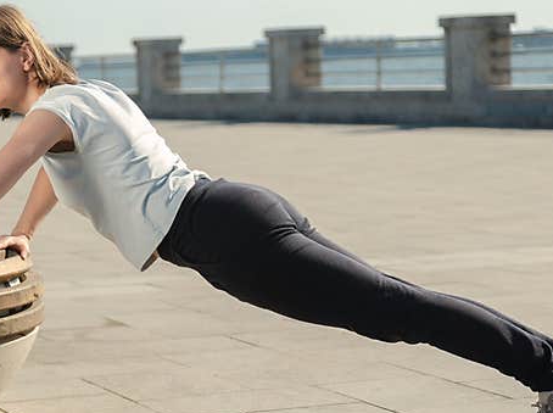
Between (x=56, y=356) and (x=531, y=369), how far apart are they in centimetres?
388

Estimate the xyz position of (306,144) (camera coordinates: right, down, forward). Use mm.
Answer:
(396, -824, 37161)

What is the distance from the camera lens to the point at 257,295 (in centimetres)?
784

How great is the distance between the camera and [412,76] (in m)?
45.2

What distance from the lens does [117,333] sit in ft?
41.4

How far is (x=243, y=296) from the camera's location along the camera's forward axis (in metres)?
7.92

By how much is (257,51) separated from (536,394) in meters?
42.5

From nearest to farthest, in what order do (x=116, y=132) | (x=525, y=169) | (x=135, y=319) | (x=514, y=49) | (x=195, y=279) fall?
(x=116, y=132)
(x=135, y=319)
(x=195, y=279)
(x=525, y=169)
(x=514, y=49)

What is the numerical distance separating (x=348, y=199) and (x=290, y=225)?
15.9 metres

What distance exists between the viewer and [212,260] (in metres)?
7.73

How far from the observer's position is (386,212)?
21581 mm

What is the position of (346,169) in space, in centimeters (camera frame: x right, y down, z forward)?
(73, -38, 2925)

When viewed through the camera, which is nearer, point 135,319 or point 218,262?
point 218,262

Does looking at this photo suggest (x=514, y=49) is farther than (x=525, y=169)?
Yes

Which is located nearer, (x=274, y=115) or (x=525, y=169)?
(x=525, y=169)

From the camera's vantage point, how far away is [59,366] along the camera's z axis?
37.2 feet

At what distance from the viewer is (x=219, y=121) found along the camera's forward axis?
50272 millimetres

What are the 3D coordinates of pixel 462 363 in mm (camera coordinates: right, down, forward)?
(729, 617, 10977)

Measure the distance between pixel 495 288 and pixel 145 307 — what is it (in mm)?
1833

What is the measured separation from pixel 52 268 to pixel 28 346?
7.70 meters

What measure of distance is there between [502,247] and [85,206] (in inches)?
380

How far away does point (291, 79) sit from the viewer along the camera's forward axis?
1935 inches

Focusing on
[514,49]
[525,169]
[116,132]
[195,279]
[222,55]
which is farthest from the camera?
[222,55]
